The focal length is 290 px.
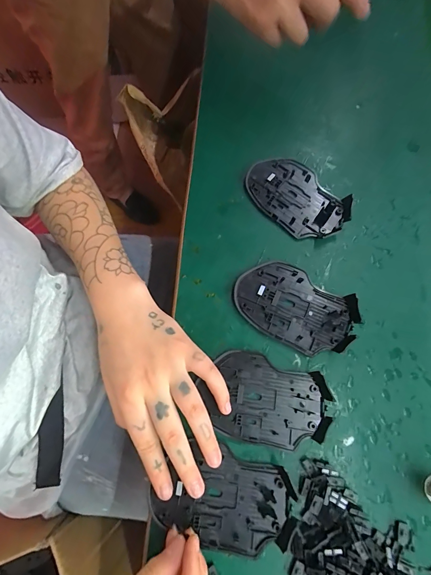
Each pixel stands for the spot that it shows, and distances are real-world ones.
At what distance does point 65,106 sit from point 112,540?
3.061ft

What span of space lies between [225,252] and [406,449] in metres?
0.239

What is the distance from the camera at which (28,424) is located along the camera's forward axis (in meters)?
0.264

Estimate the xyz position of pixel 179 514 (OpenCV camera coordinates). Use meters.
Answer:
(-0.029, 0.182, 0.235)

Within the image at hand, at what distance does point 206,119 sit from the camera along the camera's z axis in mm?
440

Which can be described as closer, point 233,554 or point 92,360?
point 233,554

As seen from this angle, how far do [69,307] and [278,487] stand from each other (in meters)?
0.276

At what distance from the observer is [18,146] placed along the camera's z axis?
0.879 ft

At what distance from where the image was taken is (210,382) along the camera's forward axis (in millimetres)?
245

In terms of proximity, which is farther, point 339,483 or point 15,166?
point 15,166

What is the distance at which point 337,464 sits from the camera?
9.73 inches

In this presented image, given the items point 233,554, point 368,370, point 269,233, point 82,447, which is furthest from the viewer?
point 82,447

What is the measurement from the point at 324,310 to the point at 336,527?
0.173m

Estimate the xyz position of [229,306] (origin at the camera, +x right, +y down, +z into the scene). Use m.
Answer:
(0.014, 0.018, 0.287)

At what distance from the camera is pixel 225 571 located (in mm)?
225

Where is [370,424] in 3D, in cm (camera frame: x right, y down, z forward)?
(13.6, 12.0, 25.6)

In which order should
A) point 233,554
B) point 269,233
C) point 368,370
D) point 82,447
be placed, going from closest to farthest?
point 233,554, point 368,370, point 269,233, point 82,447

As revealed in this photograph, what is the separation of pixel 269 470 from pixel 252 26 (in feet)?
1.386

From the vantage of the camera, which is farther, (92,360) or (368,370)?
(92,360)

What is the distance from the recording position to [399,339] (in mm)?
277

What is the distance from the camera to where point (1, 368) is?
226 mm

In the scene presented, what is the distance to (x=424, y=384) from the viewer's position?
10.47 inches

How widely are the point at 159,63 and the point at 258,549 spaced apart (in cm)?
89.3
